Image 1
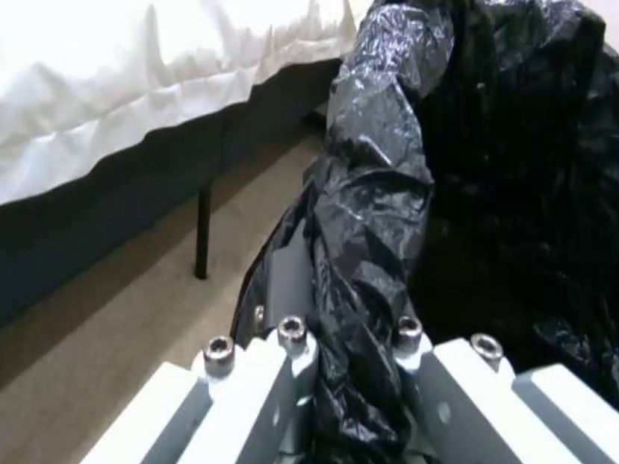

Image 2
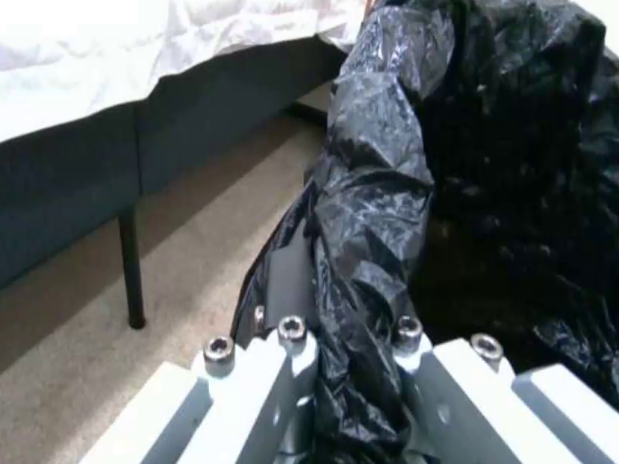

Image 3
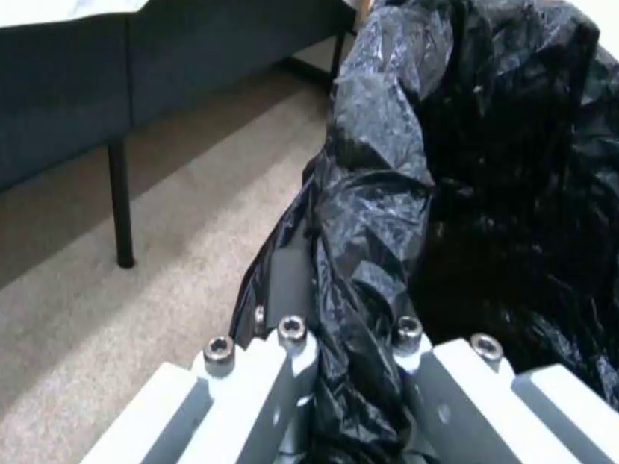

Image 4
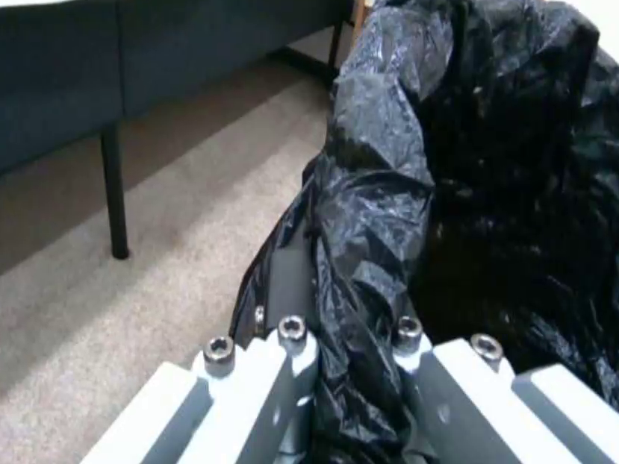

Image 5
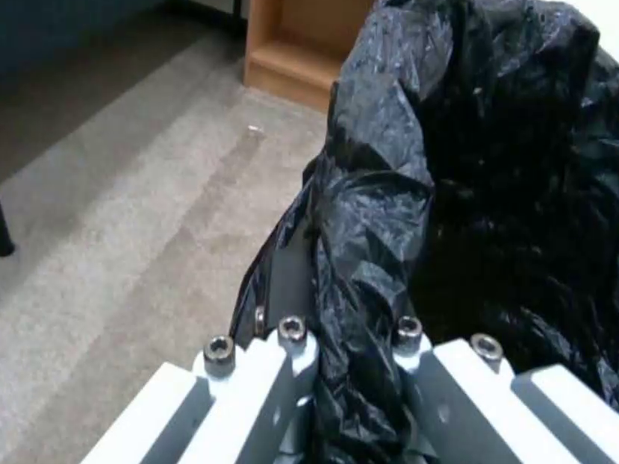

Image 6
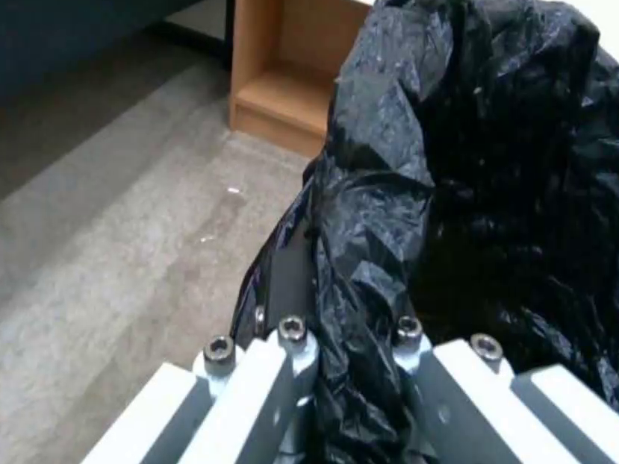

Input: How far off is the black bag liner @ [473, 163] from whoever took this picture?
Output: 7.5 inches
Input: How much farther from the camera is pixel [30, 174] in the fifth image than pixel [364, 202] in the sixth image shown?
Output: 20.5 inches
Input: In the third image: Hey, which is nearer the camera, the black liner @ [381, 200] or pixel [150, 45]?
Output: the black liner @ [381, 200]
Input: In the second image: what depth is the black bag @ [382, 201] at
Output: 4.2 inches
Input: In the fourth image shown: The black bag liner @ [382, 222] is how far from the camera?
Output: 4.2 inches
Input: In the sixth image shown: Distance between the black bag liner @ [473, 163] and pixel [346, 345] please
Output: 5.1 inches
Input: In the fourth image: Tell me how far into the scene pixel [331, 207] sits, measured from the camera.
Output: 4.3 inches
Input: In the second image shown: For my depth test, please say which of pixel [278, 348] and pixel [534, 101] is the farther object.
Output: pixel [534, 101]
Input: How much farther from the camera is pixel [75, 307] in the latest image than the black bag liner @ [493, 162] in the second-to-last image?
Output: 11.5 inches
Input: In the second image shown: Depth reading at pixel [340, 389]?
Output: 3.5 inches
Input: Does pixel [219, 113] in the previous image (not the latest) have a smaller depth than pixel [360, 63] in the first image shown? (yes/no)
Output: no
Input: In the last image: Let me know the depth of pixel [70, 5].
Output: 18.9 inches
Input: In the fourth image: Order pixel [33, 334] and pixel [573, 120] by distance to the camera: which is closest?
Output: pixel [573, 120]
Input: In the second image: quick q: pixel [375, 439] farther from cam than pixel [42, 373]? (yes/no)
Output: no
